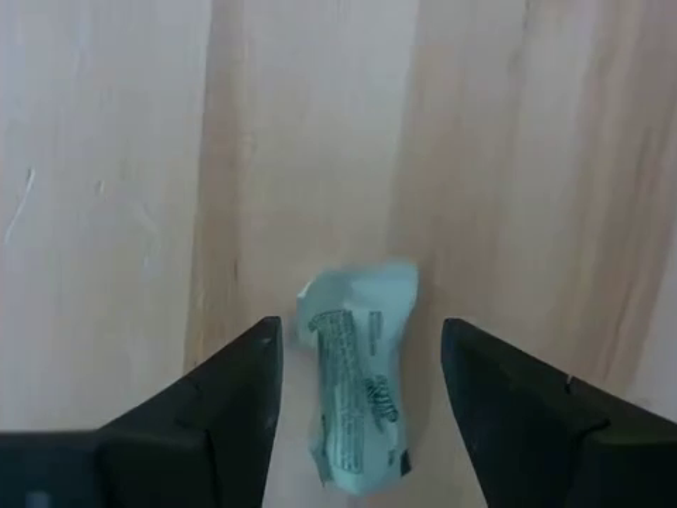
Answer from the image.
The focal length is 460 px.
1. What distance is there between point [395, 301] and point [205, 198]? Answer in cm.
5.2
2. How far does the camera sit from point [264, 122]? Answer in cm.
10.5
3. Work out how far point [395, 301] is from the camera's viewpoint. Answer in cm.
11.4
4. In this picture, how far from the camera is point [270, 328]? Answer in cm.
10.0
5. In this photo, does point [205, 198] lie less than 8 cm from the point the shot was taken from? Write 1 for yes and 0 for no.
0
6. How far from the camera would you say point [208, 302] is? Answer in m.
0.110
